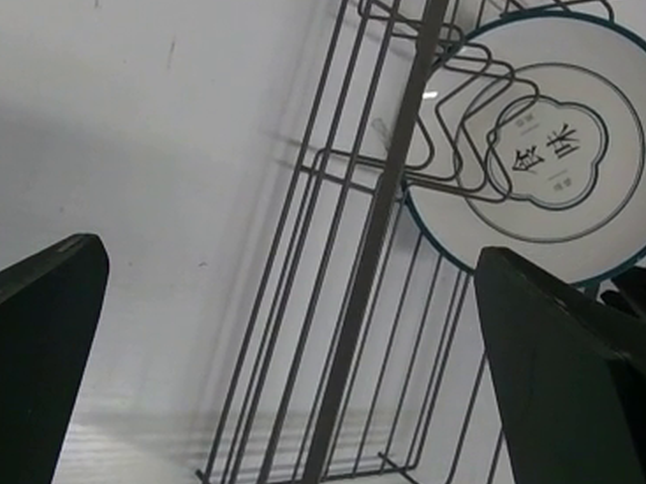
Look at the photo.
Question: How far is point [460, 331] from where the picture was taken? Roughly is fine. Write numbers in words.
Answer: five hundred eighty-eight millimetres

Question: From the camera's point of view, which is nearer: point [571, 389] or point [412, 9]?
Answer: point [571, 389]

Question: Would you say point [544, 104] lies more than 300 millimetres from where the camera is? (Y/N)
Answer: Y

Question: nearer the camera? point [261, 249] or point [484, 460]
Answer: point [261, 249]

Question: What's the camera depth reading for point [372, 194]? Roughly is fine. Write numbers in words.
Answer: four hundred sixty-five millimetres

